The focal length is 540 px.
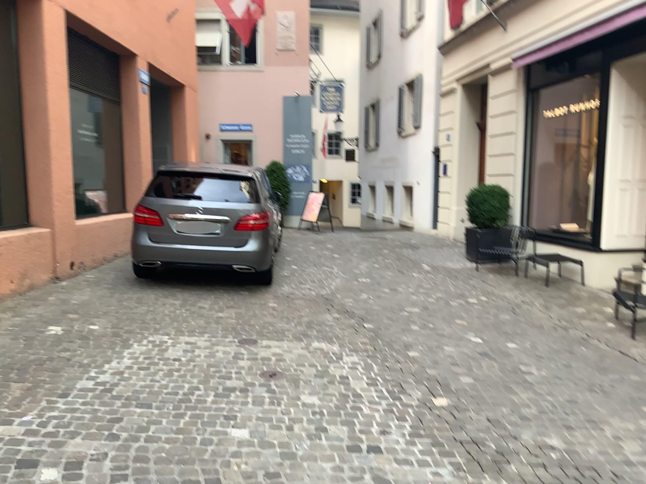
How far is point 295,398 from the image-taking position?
361cm

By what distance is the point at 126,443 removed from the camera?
111 inches

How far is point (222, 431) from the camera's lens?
306 centimetres

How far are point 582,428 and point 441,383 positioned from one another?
996mm

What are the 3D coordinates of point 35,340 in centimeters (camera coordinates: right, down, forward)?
(-224, 78, 425)

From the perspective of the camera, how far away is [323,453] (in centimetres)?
291

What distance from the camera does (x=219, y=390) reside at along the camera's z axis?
11.8ft

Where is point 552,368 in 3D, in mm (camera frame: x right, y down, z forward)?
(2035, 1091, 4641)

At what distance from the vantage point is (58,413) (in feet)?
10.0

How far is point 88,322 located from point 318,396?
2399 mm

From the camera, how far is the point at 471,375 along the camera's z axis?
432 cm

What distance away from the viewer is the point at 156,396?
3439mm

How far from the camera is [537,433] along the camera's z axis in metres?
3.42

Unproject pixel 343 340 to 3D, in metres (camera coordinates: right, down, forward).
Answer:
(0.24, 0.91, 4.95)
